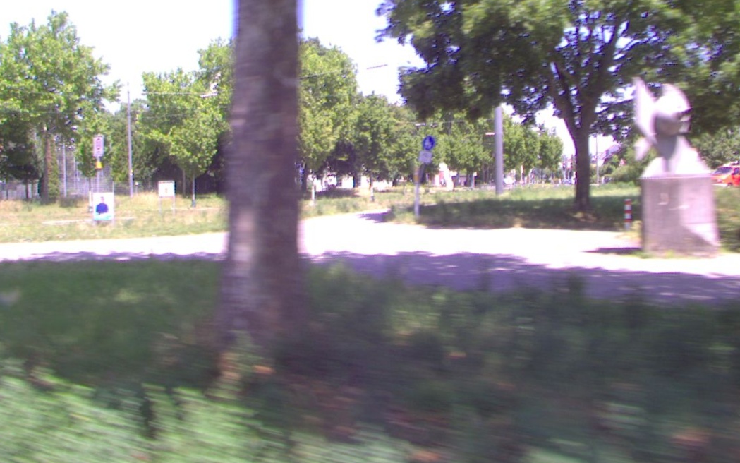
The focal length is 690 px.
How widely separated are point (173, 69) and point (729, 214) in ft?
175

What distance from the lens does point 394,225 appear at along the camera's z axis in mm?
22815

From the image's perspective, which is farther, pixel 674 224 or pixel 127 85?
pixel 127 85

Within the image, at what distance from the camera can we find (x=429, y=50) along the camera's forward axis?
2302 centimetres

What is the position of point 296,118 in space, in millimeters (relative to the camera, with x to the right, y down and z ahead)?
(-523, -777, 4876)

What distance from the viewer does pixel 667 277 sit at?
10.8 m

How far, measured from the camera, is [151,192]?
192 ft

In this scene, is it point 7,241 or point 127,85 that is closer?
point 7,241

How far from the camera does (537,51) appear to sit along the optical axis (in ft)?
63.0

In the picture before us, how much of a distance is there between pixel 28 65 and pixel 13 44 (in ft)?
18.0

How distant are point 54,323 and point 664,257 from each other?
10.4m

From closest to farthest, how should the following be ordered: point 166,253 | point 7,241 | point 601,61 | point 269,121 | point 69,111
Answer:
point 269,121, point 166,253, point 7,241, point 601,61, point 69,111

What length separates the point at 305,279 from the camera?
16.7 feet

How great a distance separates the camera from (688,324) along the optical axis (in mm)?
6152

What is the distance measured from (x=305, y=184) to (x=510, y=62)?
1604 centimetres

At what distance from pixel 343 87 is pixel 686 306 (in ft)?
192

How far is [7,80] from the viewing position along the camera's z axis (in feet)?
155

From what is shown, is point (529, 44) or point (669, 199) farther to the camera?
point (529, 44)

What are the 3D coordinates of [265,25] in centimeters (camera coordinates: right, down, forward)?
(-71, -136, 467)

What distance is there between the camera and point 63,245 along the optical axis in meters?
18.0

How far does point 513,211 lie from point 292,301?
2170cm

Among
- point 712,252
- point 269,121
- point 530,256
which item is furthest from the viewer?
point 530,256

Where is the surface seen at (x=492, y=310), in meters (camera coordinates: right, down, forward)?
(1.28, 0.78, 7.32)
